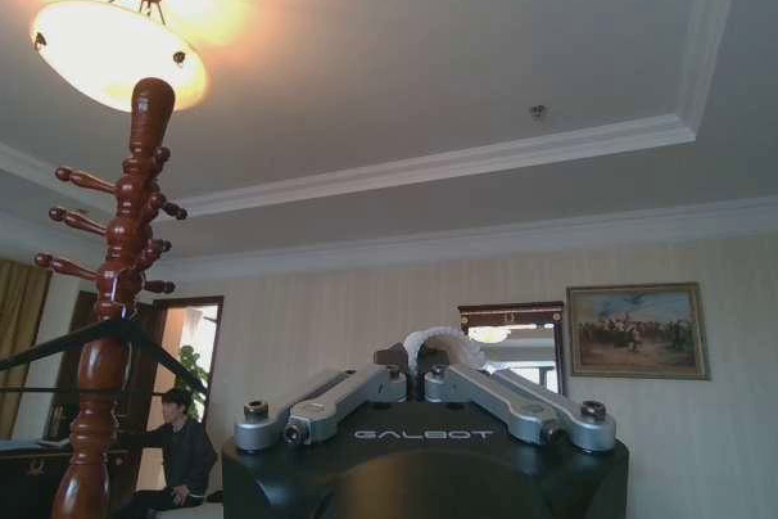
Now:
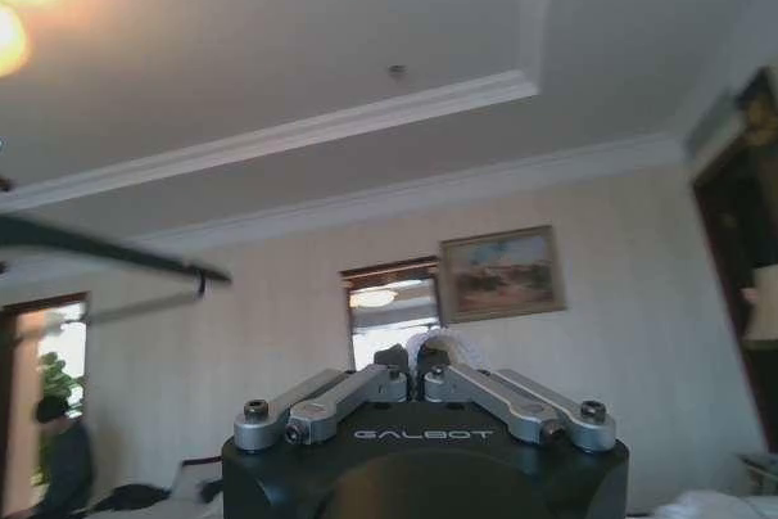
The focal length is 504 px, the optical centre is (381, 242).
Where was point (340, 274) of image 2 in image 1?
[458, 309]
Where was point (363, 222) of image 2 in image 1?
[487, 259]
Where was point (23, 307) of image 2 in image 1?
[171, 303]
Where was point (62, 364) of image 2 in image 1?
[196, 357]
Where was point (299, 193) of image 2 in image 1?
[425, 223]
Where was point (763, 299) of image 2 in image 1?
out of view
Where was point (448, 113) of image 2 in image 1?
[590, 156]
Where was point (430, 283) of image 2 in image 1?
[552, 330]
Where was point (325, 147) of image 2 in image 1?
[456, 182]
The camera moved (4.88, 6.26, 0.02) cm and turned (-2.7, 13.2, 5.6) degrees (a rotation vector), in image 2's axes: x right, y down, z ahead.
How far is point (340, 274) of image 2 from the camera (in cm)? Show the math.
In image 1: (458, 309)
Lens distortion: small
Corrected for the turn = (458, 309) rotated by (2.7, -13.2, -5.6) degrees = (346, 282)
Disparity in y = 282 - 274 = 8 px, too small to triangulate
Depth by eye ≈ 385.4 cm
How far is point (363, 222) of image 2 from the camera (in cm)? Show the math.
In image 1: (487, 259)
Lens distortion: small
Corrected for the turn = (487, 259) rotated by (2.7, -13.2, -5.6) degrees = (369, 230)
Disparity in y = 230 - 222 = 8 px, too small to triangulate
Depth by eye ≈ 397.0 cm
